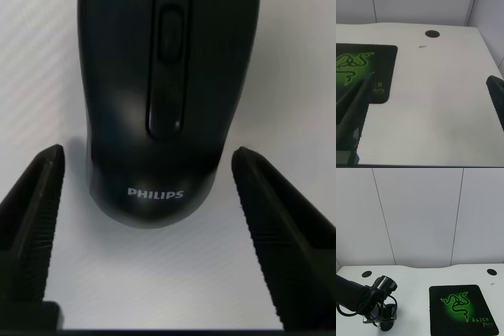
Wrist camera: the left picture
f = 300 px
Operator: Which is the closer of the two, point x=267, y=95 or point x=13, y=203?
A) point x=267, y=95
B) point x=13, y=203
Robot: B
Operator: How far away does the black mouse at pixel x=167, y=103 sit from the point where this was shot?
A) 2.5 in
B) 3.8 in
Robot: B
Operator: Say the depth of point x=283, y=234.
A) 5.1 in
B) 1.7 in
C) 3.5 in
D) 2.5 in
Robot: C
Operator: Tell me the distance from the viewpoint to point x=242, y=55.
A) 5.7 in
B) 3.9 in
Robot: B
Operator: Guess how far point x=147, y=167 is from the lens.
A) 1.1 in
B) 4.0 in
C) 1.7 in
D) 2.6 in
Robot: B
